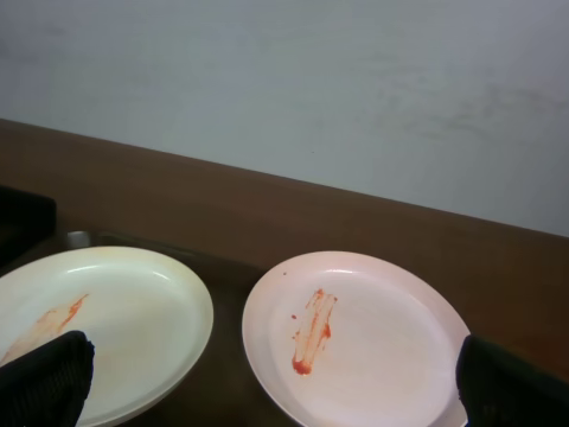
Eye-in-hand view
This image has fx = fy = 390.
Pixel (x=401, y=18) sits 51 cm from the camera.
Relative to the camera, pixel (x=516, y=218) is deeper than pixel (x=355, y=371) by 29 cm.
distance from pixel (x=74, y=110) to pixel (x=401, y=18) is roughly 57 cm
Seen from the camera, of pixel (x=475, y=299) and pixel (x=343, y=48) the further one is pixel (x=343, y=48).
